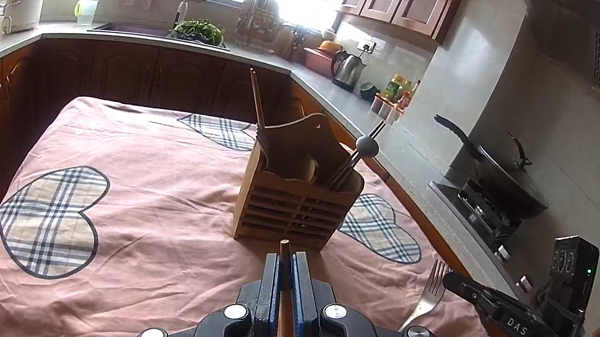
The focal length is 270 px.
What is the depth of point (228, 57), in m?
1.246
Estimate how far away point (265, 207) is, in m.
0.349
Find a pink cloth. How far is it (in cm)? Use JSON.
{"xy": [168, 263], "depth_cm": 29.6}
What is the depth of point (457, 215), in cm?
60.9
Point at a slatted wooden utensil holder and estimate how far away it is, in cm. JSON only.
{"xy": [277, 207], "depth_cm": 35.2}
